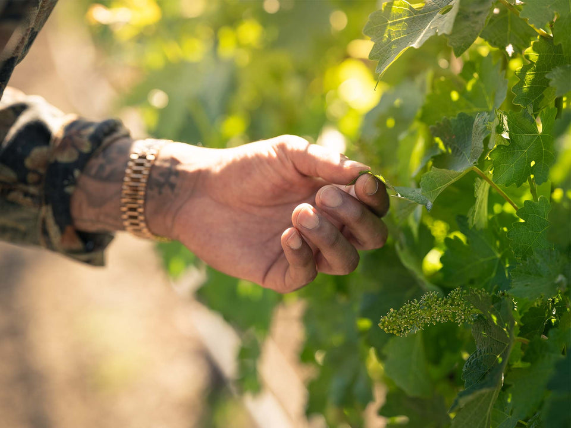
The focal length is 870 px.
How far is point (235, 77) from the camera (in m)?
0.948
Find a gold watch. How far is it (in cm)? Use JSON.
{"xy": [138, 188], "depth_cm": 68.3}
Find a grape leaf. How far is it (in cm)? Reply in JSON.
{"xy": [453, 160], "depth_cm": 51.8}
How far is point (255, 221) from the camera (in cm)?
63.3
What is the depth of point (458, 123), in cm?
51.7
